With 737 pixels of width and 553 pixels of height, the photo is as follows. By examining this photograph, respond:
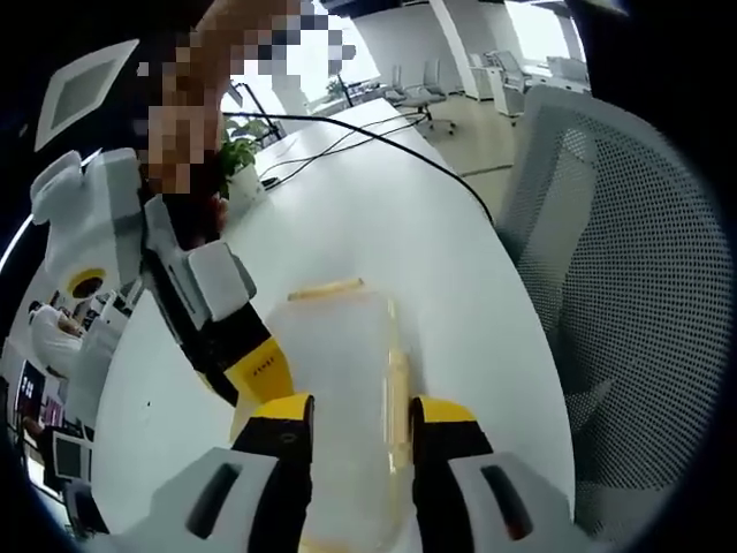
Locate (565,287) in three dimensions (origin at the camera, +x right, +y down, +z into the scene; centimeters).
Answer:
(19.1, 0.2, 17.1)

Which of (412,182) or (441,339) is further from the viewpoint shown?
(412,182)

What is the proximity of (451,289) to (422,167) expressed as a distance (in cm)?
28.6

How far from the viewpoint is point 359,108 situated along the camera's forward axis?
3.922 feet

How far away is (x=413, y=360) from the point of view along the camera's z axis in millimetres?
196

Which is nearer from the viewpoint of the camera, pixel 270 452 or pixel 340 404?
pixel 270 452

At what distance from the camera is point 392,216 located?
1.096 ft

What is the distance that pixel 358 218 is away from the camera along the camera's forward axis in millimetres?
363

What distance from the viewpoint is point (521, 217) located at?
0.21 metres

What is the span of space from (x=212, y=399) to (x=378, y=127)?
0.86 metres

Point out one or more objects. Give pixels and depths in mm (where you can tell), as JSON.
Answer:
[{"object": "white table", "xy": [380, 207], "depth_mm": 360}, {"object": "grey mesh chair", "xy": [622, 288]}, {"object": "clear plastic food container", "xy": [340, 357]}, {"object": "yellow latch", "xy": [327, 287], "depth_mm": 285}, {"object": "potted plant", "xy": [236, 150], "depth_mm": 543}, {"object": "black cable", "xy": [384, 139]}]

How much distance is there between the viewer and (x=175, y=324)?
0.13 m

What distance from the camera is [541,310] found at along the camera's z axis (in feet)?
0.66

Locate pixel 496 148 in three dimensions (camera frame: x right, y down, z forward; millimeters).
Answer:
(1316, -1355, 1859)

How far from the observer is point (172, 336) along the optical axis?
0.38m

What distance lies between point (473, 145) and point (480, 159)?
36.4 cm

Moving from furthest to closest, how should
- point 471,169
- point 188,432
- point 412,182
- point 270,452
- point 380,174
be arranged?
point 471,169
point 380,174
point 412,182
point 188,432
point 270,452

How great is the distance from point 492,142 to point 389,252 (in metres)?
2.58
